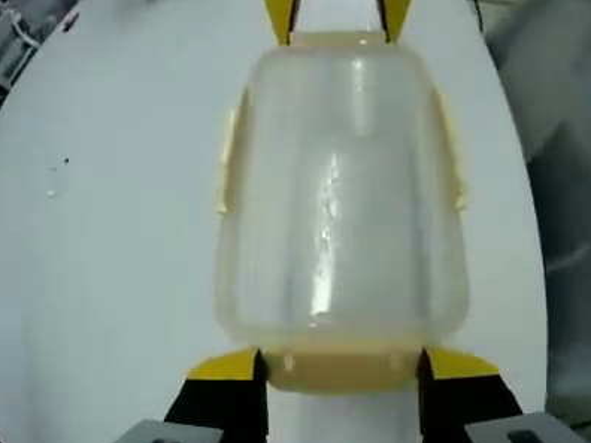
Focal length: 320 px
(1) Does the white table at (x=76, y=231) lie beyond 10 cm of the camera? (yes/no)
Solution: yes
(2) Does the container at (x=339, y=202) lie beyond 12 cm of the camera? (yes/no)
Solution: yes
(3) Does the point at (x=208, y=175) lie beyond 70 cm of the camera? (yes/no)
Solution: no
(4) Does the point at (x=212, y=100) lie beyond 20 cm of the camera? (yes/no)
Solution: yes
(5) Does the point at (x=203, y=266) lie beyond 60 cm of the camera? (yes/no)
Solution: no
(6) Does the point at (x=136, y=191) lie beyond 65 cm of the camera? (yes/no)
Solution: no
